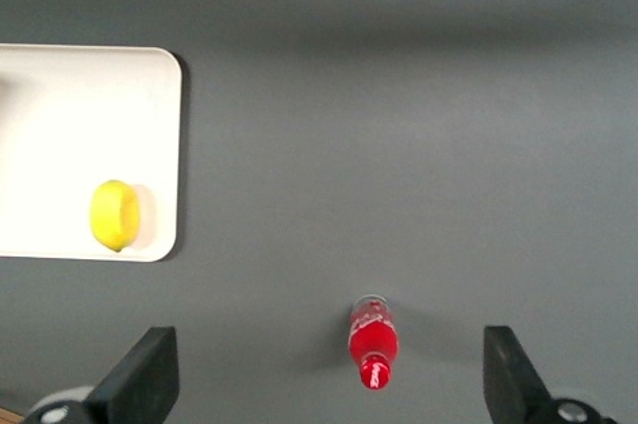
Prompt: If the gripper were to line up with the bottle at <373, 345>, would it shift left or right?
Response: That's right.

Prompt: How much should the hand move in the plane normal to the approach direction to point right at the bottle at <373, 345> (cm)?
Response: Go 2.3 cm to the right and 17.2 cm down.

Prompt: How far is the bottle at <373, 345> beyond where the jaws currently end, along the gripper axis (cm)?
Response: The bottle at <373, 345> is 32.9 cm ahead.

